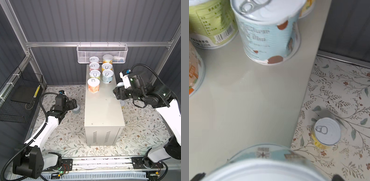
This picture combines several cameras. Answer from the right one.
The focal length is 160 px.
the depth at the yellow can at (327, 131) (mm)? 441mm
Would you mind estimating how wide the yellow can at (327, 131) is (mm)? 85mm
